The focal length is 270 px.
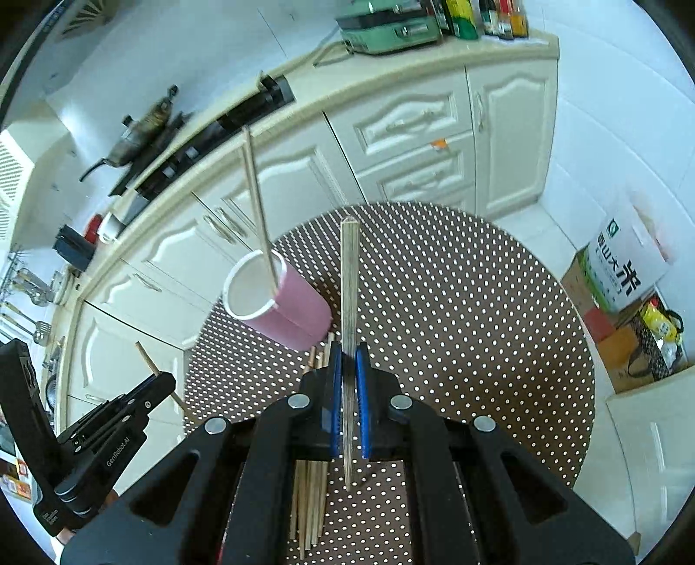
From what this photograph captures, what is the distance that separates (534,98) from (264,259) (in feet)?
3.04

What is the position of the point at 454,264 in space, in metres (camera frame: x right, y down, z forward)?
(0.127, -0.022, 0.298)

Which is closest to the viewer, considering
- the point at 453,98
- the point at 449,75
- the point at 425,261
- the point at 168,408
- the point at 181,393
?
the point at 425,261

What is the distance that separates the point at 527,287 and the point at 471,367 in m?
0.11

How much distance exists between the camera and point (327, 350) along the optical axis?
0.30 metres

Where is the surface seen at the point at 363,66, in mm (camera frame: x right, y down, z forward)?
(44, -575, 539)

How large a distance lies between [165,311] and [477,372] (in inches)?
45.12

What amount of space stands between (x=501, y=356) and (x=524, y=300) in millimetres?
69

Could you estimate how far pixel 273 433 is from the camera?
63 mm

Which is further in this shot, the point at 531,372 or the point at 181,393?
the point at 181,393

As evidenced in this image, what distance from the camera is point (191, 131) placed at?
0.56 m

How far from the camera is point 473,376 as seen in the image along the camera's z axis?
0.23 metres

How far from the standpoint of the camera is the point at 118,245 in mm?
617

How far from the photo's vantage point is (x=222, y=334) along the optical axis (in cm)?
37.8

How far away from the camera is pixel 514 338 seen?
234mm

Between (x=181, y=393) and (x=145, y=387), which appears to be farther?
(x=181, y=393)

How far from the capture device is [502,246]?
0.28 meters
